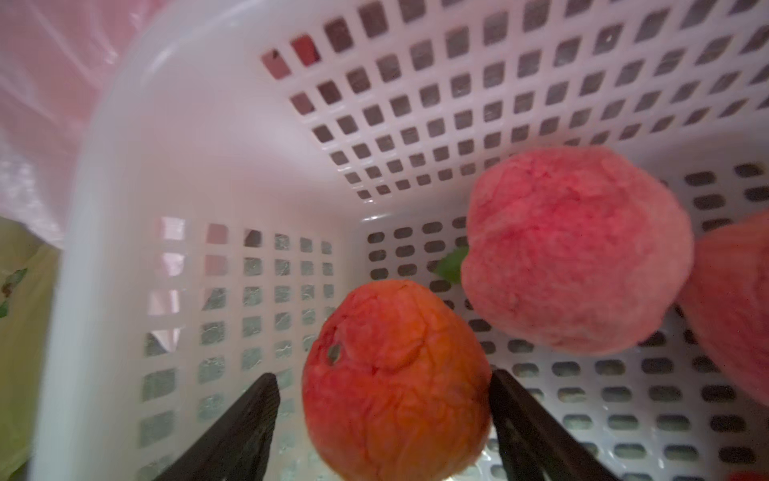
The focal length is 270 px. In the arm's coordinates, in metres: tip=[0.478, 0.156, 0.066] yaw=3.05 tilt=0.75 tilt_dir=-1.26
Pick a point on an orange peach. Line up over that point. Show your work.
Orange peach: pixel (395, 379)
Going straight down, the gripper lands at: (381, 389)
Offset right in the image ≈ 0.009 m
Offset up in the image ≈ 0.007 m
Image right, in the arm's axes = (cos(yaw), sin(yaw)) = (cos(3.05), sin(3.05)) = (-0.996, 0.091)
Image up, in the arm's axes = (-sin(yaw), cos(yaw)) = (-0.091, -0.996)
Move = offset right × image right + offset up × image up = 0.009 × (-0.996, 0.091) + 0.007 × (-0.091, -0.996) = (-0.010, -0.006) m
Target = tip + move = (0.478, 0.156) + (-0.010, -0.006) = (0.468, 0.150) m
Length of the move = √((-0.010)² + (-0.006)²) = 0.012 m
Lined up before moving (within 0.02 m)? 0.012 < 0.02, so yes
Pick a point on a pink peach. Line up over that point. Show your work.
Pink peach: pixel (573, 249)
Going straight down, the gripper lands at: (381, 389)
Offset right in the image ≈ 0.058 m
Offset up in the image ≈ 0.042 m
Image right, in the arm's axes = (cos(yaw), sin(yaw)) = (cos(3.05), sin(3.05)) = (-0.996, 0.091)
Image up, in the arm's axes = (-sin(yaw), cos(yaw)) = (-0.091, -0.996)
Move = offset right × image right + offset up × image up = 0.058 × (-0.996, 0.091) + 0.042 × (-0.091, -0.996) = (-0.062, -0.037) m
Target = tip + move = (0.478, 0.156) + (-0.062, -0.037) = (0.416, 0.119) m
Length of the move = √((-0.062)² + (-0.037)²) = 0.072 m
Lined up before moving (within 0.02 m)? 0.072 ≥ 0.02, so no
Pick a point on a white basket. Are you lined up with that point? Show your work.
White basket: pixel (83, 249)
Going straight down, the gripper lands at: (381, 389)
Offset right in the image ≈ -0.070 m
Offset up in the image ≈ 0.041 m
Image right, in the arm's axes = (cos(yaw), sin(yaw)) = (cos(3.05), sin(3.05)) = (-0.996, 0.091)
Image up, in the arm's axes = (-sin(yaw), cos(yaw)) = (-0.091, -0.996)
Move = offset right × image right + offset up × image up = -0.070 × (-0.996, 0.091) + 0.041 × (-0.091, -0.996) = (0.066, -0.047) m
Target = tip + move = (0.478, 0.156) + (0.066, -0.047) = (0.544, 0.109) m
Length of the move = √(0.066² + (-0.047)²) = 0.081 m
Lined up (within 0.02 m)? 0.081 ≥ 0.02, so no
